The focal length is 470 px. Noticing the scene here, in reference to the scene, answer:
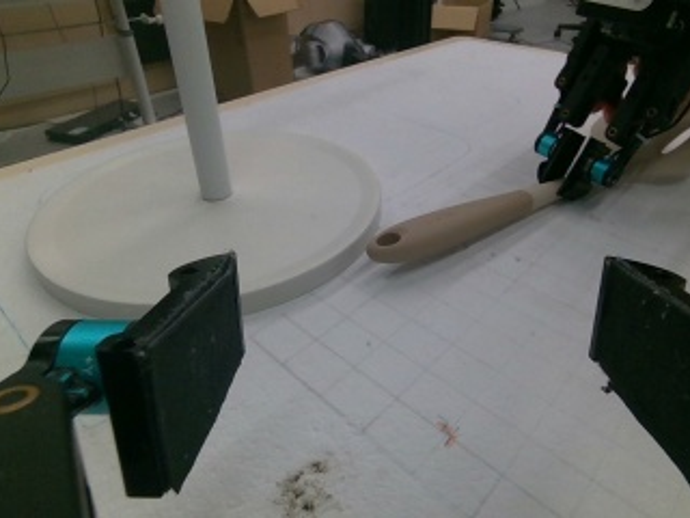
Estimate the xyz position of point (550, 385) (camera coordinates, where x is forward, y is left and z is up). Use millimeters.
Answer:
(190, -86, -53)

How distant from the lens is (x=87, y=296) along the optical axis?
0.230m

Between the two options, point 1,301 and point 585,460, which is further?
point 1,301

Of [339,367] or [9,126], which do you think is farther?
[9,126]

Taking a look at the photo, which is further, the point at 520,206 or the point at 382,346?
the point at 520,206

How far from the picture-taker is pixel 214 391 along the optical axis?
0.087 m

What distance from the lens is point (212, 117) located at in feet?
0.887

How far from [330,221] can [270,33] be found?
216.1 centimetres

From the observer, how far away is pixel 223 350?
9.1 cm

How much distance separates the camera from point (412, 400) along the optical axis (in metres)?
0.187

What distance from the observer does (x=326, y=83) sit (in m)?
0.527

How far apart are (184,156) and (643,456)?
1.082 feet

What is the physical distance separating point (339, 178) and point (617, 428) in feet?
0.719

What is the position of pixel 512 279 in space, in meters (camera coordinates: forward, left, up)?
(0.245, -0.089, -0.011)

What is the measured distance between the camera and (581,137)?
301 millimetres

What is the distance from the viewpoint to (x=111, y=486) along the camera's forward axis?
16.6cm

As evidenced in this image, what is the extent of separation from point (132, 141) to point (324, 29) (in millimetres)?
2317
